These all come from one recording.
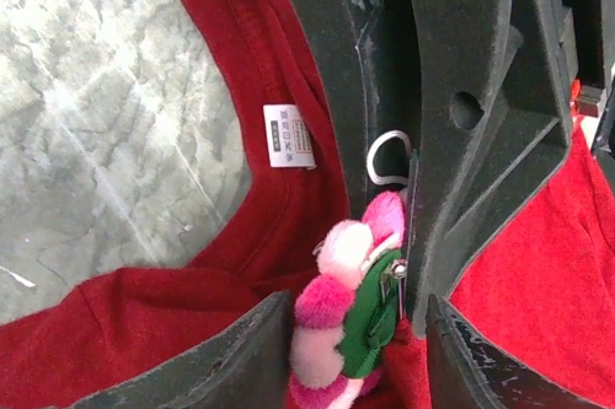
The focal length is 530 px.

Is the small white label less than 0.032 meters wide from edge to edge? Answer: Yep.
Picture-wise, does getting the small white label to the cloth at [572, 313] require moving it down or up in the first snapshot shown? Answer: down
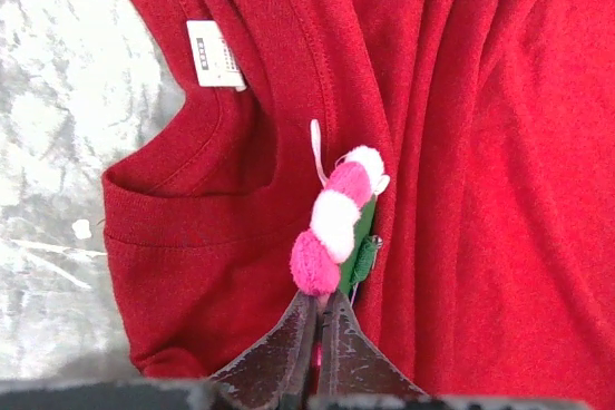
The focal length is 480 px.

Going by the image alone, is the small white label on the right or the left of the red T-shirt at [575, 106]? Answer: left
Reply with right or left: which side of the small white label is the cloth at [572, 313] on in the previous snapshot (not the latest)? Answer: right
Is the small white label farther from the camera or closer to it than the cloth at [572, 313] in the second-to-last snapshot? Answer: closer
